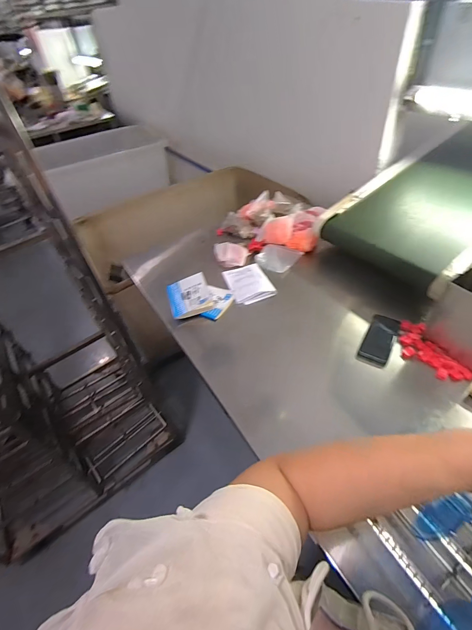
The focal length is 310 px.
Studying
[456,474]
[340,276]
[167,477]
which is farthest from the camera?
[167,477]

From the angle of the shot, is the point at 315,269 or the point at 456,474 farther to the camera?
the point at 315,269

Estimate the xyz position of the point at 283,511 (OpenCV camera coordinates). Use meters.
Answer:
(0.043, 0.176, 0.279)

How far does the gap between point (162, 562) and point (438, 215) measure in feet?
3.635

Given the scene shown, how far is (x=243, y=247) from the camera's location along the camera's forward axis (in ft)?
3.825

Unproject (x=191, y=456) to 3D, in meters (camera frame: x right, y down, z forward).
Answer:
(-0.219, 0.689, 1.518)

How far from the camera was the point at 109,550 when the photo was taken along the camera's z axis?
0.197m

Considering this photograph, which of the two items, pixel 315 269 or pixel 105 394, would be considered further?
pixel 105 394

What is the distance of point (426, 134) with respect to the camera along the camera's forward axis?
3.821 ft

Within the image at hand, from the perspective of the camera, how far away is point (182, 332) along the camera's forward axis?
1802mm

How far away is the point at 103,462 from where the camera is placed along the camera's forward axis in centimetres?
122.8

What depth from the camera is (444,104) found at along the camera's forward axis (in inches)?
41.00

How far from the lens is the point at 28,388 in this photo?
3.726 ft

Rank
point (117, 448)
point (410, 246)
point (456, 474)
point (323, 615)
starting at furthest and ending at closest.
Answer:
point (117, 448)
point (410, 246)
point (456, 474)
point (323, 615)

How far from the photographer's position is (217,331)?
6.537 ft

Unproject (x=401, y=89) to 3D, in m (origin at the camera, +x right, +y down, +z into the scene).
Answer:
(0.581, -0.793, 1.093)

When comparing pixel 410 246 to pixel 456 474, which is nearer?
pixel 456 474

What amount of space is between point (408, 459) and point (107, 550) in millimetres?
254

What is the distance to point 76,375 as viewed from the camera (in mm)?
1808

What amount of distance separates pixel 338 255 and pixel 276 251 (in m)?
0.223

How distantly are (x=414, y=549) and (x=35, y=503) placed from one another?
132.6 cm

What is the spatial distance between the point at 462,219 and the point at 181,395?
1431mm

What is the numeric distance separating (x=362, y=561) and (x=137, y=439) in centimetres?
96.6
